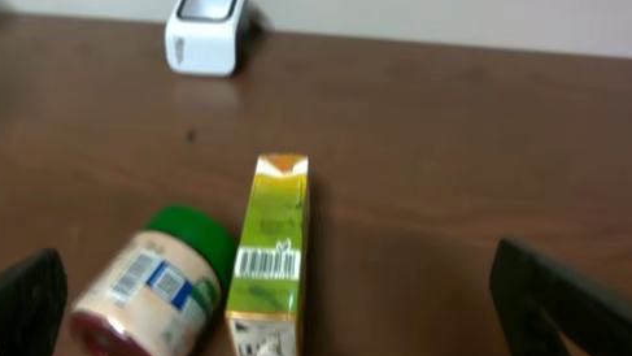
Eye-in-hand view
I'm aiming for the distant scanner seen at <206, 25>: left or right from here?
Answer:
left
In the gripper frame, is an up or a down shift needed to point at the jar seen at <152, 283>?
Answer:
down
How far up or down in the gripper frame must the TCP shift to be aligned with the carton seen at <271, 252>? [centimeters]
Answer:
down: 9.7
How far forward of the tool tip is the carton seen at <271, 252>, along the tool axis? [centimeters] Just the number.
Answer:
12.1
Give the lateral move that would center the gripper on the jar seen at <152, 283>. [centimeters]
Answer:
left: 6.2
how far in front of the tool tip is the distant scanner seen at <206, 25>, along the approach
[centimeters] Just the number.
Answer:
42.7
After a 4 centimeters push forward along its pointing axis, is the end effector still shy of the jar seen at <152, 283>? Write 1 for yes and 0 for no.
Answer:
1
